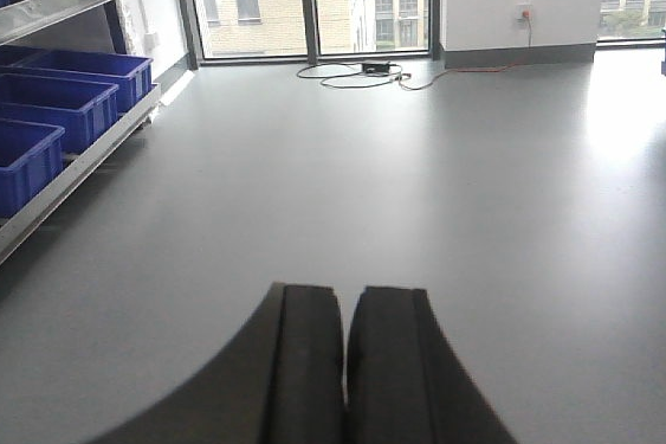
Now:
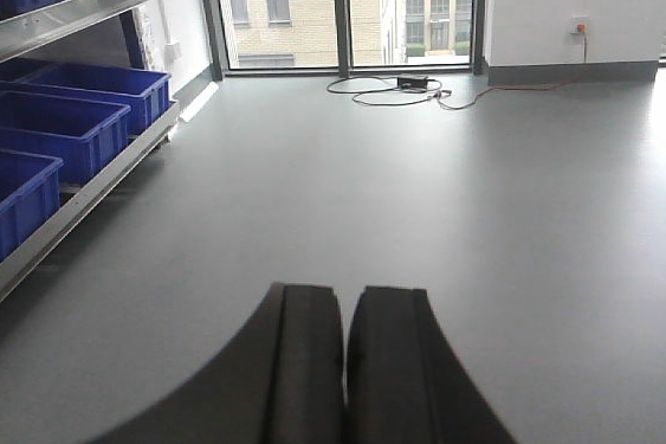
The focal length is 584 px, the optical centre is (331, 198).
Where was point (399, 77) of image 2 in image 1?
[363, 63]
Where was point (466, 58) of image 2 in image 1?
[425, 45]
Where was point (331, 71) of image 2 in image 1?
[300, 59]
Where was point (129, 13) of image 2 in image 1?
[112, 3]
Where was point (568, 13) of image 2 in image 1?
[513, 1]
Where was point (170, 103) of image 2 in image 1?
[152, 86]
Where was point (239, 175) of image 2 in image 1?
[218, 149]
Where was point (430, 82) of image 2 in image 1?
[391, 66]
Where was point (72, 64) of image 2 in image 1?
[61, 51]
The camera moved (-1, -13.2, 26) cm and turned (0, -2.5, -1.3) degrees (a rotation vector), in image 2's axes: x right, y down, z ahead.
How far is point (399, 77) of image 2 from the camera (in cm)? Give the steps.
In image 1: (363, 63)
Lens distortion: small
Corrected for the turn = (363, 63) rotated by (0, 2.5, 1.3) degrees = (392, 64)
Disparity in y = 64 - 77 = -13 px
Pixels from centre = 64 - 198 = -134 px
Depth = (focal length * move down - pixels from centre * move ahead) / disparity = (584 * (-13.2) - (-134) * 26) / (-13) = (-7708.8 - (-3484)) / (-13) = -4224.8 / (-13) = 325.0 cm
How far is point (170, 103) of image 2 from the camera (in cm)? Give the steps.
In image 1: (152, 86)
Lens distortion: small
Corrected for the turn = (152, 86) rotated by (0, 2.5, 1.3) degrees = (182, 84)
Disparity in y = 84 - 103 = -19 px
Pixels from centre = 84 - 198 = -114 px
Depth = (focal length * move down - pixels from centre * move ahead) / disparity = (584 * (-13.2) - (-114) * 26) / (-19) = (-7708.8 - (-2964)) / (-19) = -4744.8 / (-19) = 249.7 cm
